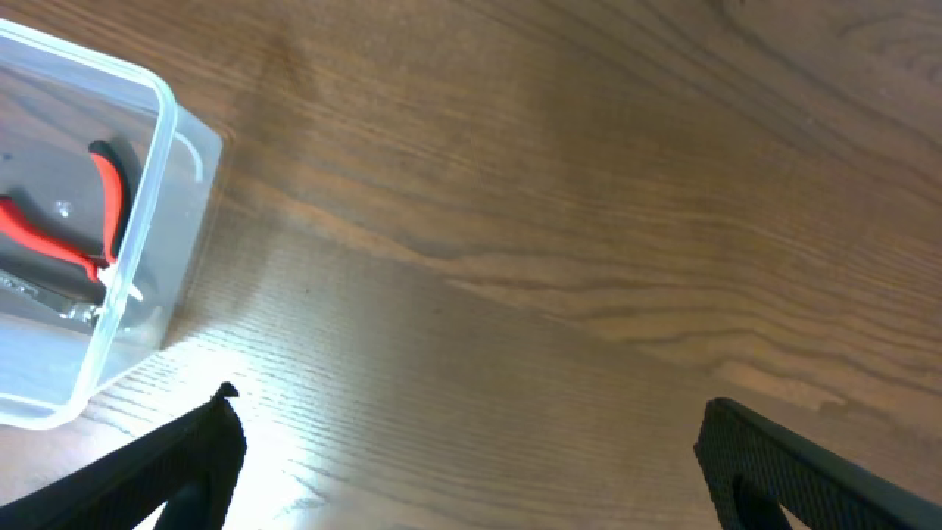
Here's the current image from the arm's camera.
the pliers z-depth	308mm
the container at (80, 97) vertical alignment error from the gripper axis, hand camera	40mm up
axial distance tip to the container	258mm
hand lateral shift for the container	259mm left
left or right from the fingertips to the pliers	left
